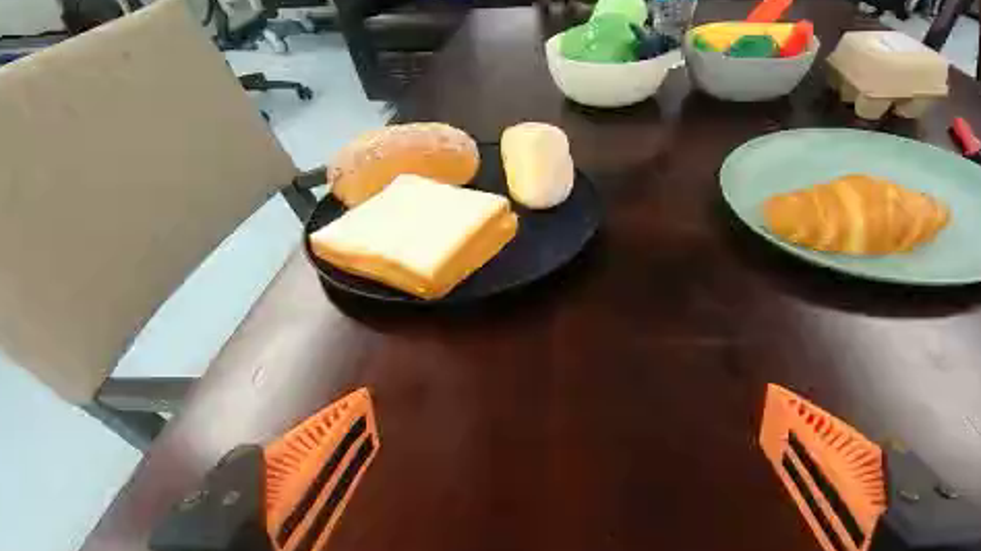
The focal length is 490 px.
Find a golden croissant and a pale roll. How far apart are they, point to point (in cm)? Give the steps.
Golden croissant: at (857, 212), depth ≈ 37.8 cm
Pale roll: at (534, 166), depth ≈ 42.3 cm
Offset in the image plane ≈ 25.6 cm
Depth offset = 42.3 - 37.8 = 4.5 cm
Total distance = sqrt(offset in the image plane^2 + depth offset^2) = sqrt(25.6^2 + 4.5^2) = 26.0 cm
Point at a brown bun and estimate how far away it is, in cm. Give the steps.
Location: (402, 162)
Edge pixels: (328, 175), (474, 145)
Span in pixels = sqrt((474 - 328)^2 + (175 - 145)^2) = 149 px
Real span ≈ 13.0 cm
Distance = focal length * real span / span in pixels = 490 * 13.0 / 149 = 42.8 cm
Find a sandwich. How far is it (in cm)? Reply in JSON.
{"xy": [414, 235], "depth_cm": 35.7}
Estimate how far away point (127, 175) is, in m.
0.532
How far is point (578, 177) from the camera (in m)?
0.475
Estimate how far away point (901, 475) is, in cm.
12.0
